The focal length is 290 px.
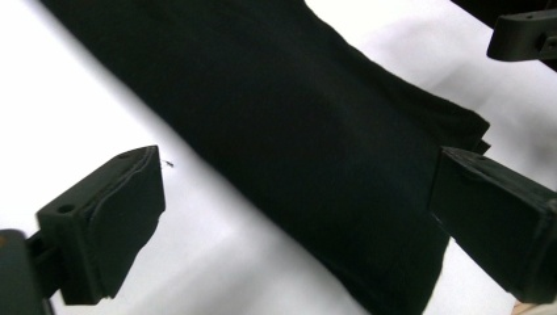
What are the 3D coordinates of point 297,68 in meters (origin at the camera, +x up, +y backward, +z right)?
(0.061, -0.197, 0.013)

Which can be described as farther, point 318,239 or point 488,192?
point 318,239

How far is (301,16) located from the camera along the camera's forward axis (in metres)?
0.241

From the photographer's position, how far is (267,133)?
0.523ft

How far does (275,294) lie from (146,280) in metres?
0.056

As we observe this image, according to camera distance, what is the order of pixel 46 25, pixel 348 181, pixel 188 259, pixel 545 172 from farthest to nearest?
pixel 545 172, pixel 46 25, pixel 348 181, pixel 188 259

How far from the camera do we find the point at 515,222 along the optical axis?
0.065 metres

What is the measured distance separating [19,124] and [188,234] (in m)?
0.099

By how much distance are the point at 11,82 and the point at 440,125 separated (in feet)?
0.893

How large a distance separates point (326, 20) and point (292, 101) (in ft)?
0.438

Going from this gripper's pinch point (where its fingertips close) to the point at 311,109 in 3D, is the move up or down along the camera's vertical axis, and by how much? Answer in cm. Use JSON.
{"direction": "up", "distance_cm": 3.2}

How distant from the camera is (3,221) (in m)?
0.116

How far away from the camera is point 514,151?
0.799 ft

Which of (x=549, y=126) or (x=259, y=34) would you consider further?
(x=549, y=126)

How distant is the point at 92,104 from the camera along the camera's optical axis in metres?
0.154

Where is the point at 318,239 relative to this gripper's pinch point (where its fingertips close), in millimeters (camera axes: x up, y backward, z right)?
(-36, -19, 8)

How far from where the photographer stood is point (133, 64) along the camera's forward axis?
0.168 metres

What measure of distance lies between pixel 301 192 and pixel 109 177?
8.8cm

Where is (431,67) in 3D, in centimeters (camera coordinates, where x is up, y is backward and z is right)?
(8.8, -27.5, 14.8)

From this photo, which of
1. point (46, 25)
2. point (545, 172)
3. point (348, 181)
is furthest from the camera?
point (545, 172)

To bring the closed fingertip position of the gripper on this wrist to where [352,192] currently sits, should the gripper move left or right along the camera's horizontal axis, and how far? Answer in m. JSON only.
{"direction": "right", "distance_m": 0.028}

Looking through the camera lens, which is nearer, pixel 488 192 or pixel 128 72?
pixel 488 192

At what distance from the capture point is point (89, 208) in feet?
0.203

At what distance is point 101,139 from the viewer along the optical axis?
0.145 meters

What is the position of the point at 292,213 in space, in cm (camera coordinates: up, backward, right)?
(-2.6, -13.6, 0.6)

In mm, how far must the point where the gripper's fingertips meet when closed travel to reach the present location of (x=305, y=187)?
34

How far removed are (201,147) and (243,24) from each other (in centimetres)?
10.3
